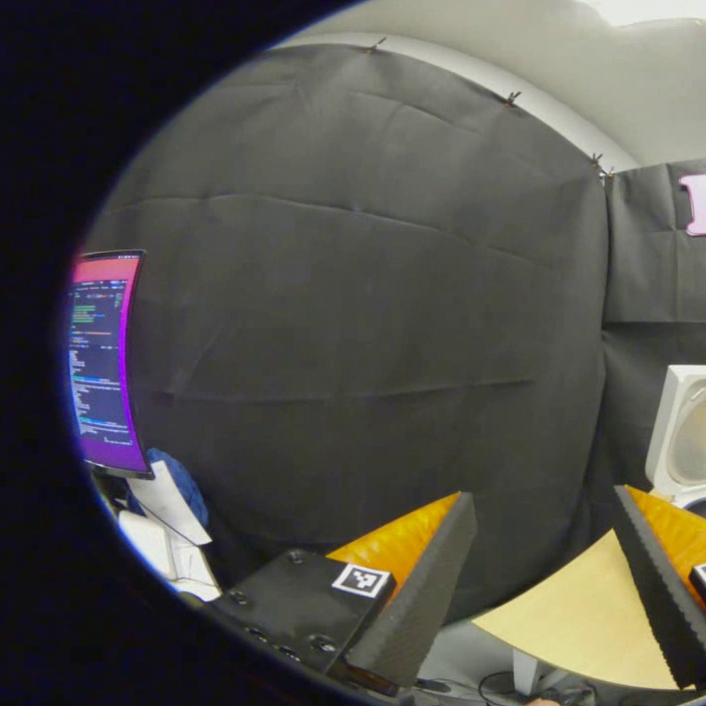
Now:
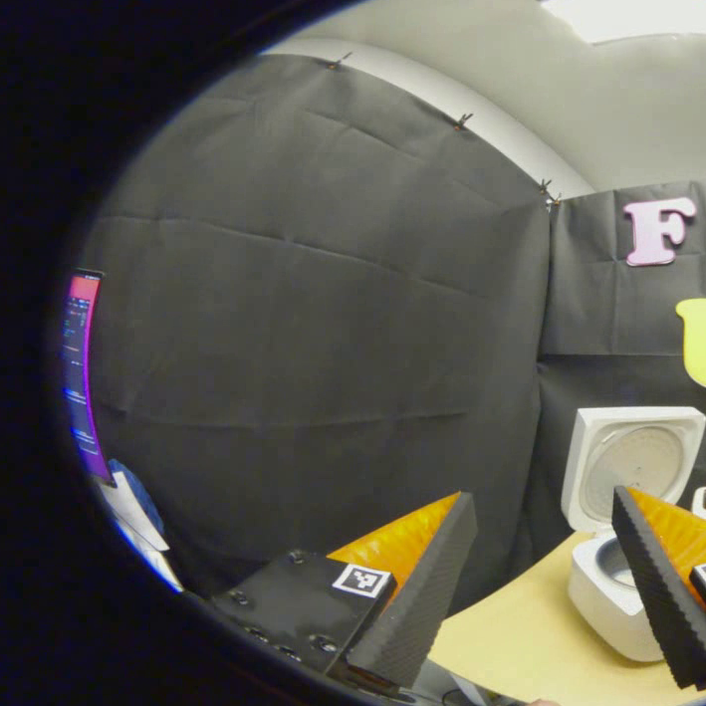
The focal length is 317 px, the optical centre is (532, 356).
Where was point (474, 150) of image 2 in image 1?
[527, 126]
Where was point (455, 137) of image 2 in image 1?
[507, 114]
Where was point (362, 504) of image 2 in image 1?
[427, 469]
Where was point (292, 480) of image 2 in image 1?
[357, 445]
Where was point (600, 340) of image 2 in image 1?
[666, 308]
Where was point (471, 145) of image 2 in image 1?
[523, 122]
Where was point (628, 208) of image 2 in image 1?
[684, 181]
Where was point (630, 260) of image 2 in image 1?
[690, 230]
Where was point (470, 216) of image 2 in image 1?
[528, 188]
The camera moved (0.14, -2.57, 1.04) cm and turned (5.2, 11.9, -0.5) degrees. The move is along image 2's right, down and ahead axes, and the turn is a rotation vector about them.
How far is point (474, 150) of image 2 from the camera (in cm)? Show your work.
Same point in image 1: (527, 126)
Lens distortion: too large to triangulate
Estimated depth: about 104.1 cm
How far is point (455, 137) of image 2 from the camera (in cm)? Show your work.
Same point in image 1: (507, 114)
Lens distortion: too large to triangulate
Estimated depth: about 92.7 cm
